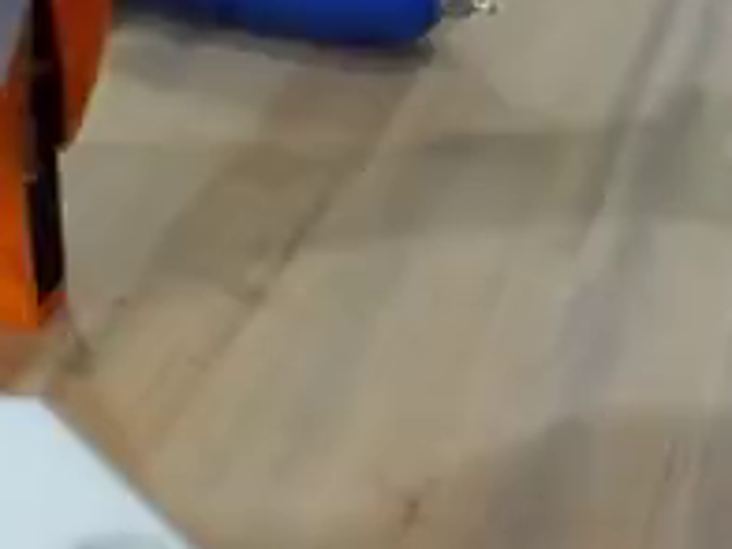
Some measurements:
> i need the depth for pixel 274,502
38.1 centimetres.
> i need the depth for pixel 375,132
53.8 centimetres.
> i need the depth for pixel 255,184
50.5 centimetres.
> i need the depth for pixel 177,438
39.9 centimetres.
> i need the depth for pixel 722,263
48.1 centimetres.
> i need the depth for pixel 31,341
43.0 centimetres.
